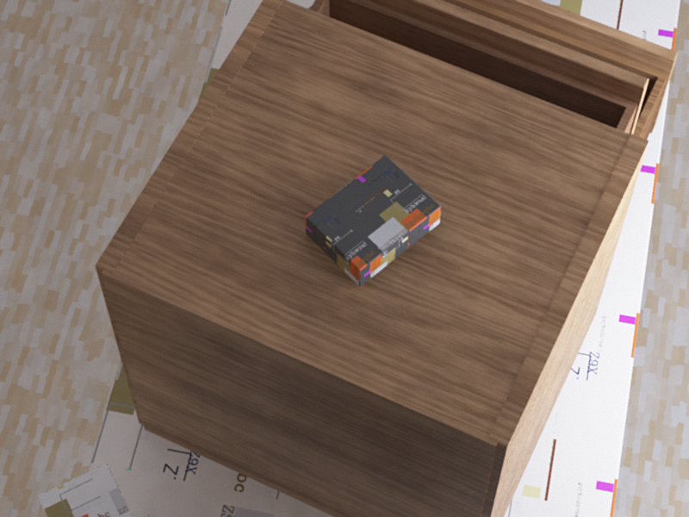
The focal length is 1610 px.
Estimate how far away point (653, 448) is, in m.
2.279
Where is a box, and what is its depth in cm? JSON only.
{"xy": [372, 220], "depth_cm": 133.9}
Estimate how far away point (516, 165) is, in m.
1.400
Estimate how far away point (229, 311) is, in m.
1.331
